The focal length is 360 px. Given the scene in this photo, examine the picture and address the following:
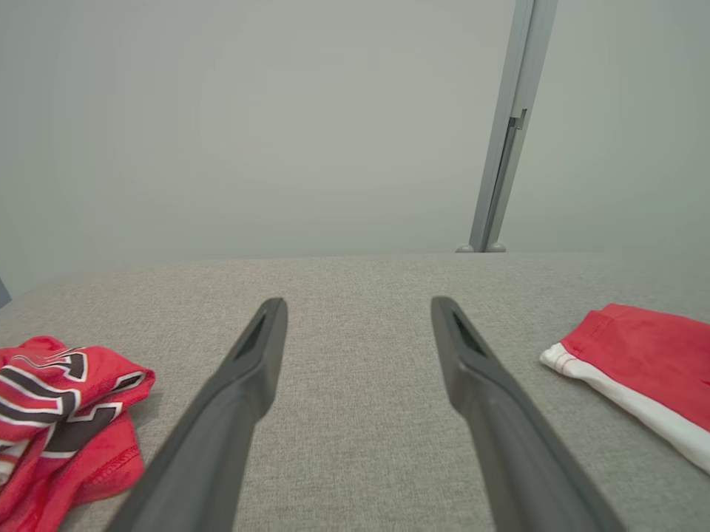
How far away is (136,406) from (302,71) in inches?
21.54

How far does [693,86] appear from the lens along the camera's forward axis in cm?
64.2

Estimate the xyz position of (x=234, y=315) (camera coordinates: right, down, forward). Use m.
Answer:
(-0.104, 0.043, 0.320)

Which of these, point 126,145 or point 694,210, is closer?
point 126,145

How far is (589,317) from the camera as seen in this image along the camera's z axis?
28.9 cm

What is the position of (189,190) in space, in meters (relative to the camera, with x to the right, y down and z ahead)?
(-0.297, -0.137, 0.674)

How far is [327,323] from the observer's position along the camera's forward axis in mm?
307

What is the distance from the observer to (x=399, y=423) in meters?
0.22

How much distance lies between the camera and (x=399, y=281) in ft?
1.23

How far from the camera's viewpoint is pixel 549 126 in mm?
667

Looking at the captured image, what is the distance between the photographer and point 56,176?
25.36 inches

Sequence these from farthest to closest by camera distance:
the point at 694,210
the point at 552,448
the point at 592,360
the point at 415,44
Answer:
1. the point at 694,210
2. the point at 415,44
3. the point at 592,360
4. the point at 552,448

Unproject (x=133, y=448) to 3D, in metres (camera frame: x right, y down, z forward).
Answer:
(-0.120, 0.099, 0.195)

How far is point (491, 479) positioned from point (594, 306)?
334 millimetres

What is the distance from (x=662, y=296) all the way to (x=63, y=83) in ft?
2.84

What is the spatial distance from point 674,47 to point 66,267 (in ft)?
3.95

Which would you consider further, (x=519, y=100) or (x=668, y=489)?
(x=519, y=100)

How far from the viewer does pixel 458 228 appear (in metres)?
0.75

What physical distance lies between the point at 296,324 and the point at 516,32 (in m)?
0.60

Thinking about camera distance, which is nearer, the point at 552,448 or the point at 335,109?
the point at 552,448

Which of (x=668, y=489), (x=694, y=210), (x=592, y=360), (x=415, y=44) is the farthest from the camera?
(x=694, y=210)

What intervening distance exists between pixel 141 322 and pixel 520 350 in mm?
315

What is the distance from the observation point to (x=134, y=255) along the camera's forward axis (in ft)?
2.38
